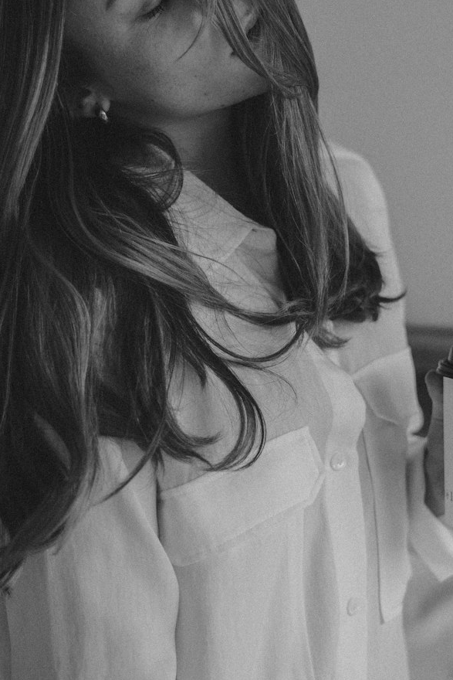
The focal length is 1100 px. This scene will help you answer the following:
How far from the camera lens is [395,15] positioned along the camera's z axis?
5.91 ft

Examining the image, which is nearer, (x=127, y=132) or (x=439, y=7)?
(x=127, y=132)

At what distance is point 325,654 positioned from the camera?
2.84 feet

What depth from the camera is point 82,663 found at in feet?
2.52

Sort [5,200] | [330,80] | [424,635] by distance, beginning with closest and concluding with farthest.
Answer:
[5,200], [424,635], [330,80]

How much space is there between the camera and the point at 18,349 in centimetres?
76

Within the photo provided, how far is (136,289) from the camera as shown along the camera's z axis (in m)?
0.78

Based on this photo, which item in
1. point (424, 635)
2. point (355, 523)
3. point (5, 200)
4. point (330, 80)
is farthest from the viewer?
point (330, 80)

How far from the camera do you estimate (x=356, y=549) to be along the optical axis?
912mm

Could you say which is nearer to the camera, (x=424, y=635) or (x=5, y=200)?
(x=5, y=200)

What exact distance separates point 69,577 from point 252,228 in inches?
12.6

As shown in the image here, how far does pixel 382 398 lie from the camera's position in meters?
1.00

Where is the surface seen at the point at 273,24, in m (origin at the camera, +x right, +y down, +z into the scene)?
(0.04, -0.25, 0.85)

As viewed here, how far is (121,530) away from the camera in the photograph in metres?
0.78

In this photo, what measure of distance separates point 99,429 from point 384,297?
0.37 metres

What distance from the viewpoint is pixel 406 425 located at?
1.02 meters

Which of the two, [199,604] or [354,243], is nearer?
[199,604]

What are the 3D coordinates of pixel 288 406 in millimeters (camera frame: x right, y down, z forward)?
(48, 51, 866)

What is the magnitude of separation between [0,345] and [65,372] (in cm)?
5

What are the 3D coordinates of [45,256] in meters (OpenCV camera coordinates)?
(-0.13, -0.06, 0.76)

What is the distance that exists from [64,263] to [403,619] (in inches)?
40.9

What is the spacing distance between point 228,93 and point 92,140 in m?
0.11

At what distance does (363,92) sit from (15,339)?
4.00 feet
